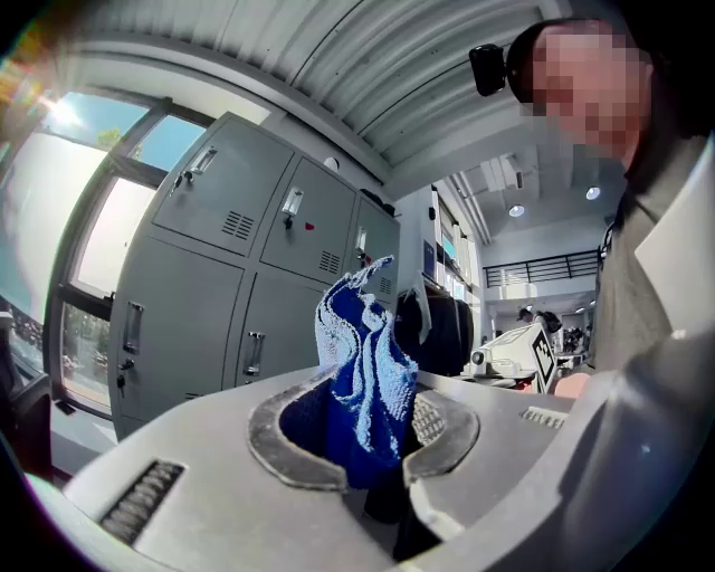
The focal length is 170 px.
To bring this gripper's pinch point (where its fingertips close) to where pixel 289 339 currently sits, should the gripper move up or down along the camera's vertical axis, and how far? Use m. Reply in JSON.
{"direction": "down", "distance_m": 0.099}

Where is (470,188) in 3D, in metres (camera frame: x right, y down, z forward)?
(2.922, -2.468, 3.522)

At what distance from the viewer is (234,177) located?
36.0cm

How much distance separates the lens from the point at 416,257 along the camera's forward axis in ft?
6.081

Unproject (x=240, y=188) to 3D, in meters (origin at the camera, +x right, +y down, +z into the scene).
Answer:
(-0.322, -0.264, 0.374)

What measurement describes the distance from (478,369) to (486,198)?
569.6 cm

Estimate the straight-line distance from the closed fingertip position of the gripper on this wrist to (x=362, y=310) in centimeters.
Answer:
3.7

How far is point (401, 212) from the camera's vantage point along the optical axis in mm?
1775

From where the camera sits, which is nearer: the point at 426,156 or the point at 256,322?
the point at 256,322

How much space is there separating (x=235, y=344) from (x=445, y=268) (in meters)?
3.642

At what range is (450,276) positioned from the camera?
345.5 cm

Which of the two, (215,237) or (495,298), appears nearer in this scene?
(215,237)

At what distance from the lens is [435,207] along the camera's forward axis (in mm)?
3103

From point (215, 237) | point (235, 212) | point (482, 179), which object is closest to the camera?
point (215, 237)

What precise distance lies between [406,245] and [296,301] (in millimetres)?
1531

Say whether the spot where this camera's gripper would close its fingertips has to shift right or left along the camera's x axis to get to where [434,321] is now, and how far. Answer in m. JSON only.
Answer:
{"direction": "right", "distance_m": 0.620}

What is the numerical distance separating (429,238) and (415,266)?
2.239ft

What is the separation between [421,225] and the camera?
2.074 meters

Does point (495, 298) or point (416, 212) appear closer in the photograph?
point (416, 212)

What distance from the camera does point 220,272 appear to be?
1.103ft

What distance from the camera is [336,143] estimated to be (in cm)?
117.4

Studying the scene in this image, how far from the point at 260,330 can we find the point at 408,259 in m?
1.599

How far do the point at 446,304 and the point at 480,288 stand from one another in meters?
4.569

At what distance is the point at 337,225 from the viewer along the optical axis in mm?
593

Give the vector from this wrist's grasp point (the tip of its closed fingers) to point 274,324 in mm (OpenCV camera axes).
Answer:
(-227, 54, 301)

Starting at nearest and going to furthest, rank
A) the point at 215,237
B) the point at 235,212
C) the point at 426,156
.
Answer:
the point at 215,237 < the point at 235,212 < the point at 426,156

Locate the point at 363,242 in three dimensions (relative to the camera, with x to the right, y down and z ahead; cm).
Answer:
(2.5, -16.6, 67.1)
